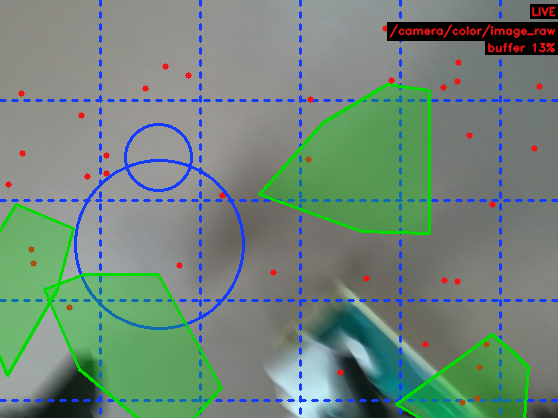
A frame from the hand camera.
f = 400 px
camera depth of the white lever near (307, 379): 6.1 inches
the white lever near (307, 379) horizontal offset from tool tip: 1.4 inches right
